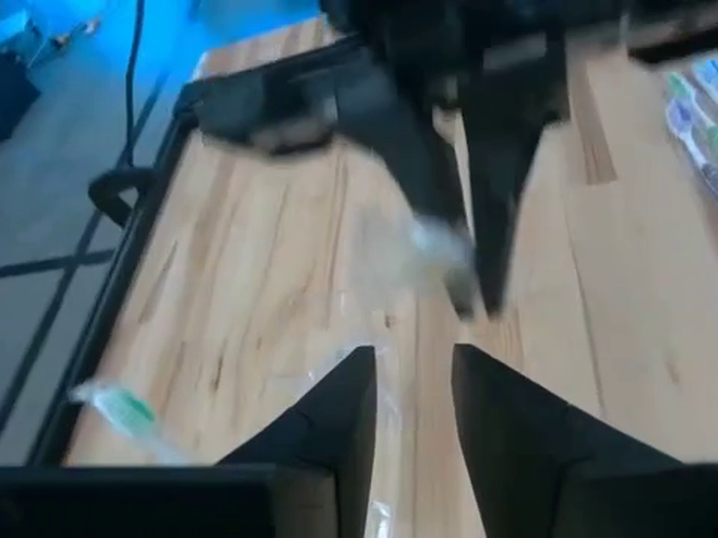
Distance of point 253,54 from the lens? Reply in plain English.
From the lens, point 253,54 is about 69.6 cm away.
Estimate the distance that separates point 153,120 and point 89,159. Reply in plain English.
The estimated distance from point 89,159 to point 153,120 is 40.7 cm.
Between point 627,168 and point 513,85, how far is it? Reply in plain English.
Taking depth into account, point 513,85 and point 627,168 are 30.3 cm apart.
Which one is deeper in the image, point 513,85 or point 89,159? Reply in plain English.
As for point 89,159 and point 513,85, the farther away is point 89,159.
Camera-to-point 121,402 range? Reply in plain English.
The z-distance from the camera to point 121,402 is 23.1 cm.
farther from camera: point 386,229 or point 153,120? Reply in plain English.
Of point 386,229 and point 153,120, the more distant from the viewpoint is point 153,120.
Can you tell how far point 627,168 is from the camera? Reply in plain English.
The image puts point 627,168 at a depth of 38.6 cm.
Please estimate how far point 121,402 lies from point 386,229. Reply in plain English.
The straight-line distance between point 121,402 and point 386,229 is 27.3 cm.
